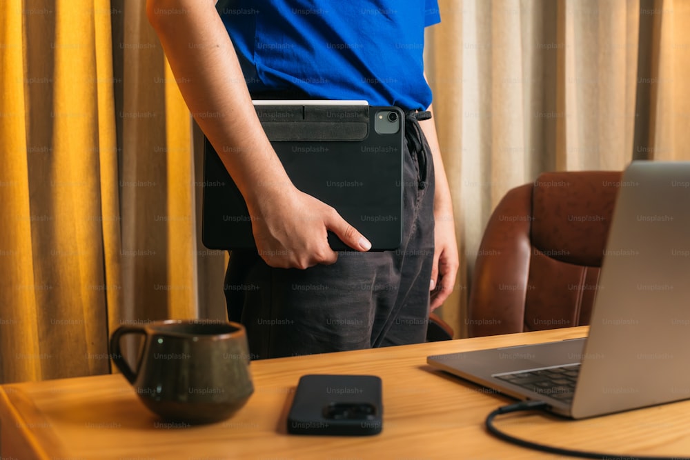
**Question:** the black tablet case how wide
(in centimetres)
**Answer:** 23.6 cm

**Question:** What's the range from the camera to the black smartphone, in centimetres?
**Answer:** 83.6 cm

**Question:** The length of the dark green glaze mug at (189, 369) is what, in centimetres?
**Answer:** 12.2 cm

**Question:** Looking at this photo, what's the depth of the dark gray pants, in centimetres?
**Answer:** 111.7 cm

